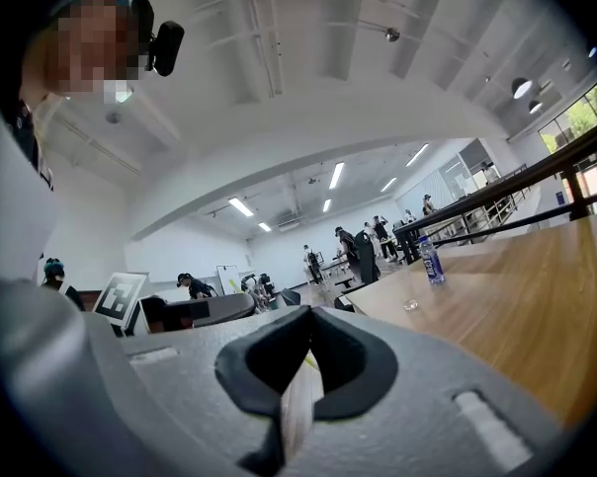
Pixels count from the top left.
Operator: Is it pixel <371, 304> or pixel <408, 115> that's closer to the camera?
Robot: Pixel <371, 304>, I think.
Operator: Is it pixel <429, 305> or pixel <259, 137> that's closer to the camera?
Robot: Pixel <429, 305>, I think.
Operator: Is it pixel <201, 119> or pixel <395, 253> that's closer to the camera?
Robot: Pixel <201, 119>, I think.
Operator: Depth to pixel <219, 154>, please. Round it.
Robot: The depth is 6 feet.
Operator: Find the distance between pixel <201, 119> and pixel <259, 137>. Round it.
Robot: Roughly 4 feet in a straight line.
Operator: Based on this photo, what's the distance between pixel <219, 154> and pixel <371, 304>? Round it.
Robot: It comes to 7 feet.
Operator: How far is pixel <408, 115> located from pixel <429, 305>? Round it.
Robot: Just about 10 feet.
